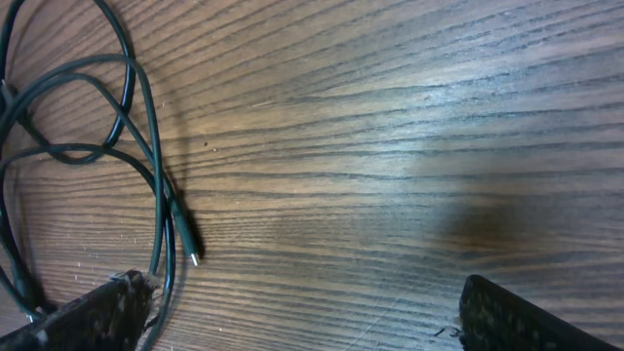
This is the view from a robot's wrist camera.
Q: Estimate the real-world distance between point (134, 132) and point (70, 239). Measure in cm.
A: Roughly 11.1cm
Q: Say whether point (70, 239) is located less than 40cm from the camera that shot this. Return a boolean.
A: True
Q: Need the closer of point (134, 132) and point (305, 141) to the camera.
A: Point (305, 141)
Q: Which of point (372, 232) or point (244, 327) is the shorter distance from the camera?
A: Point (372, 232)
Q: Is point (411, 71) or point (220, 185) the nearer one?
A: Point (411, 71)
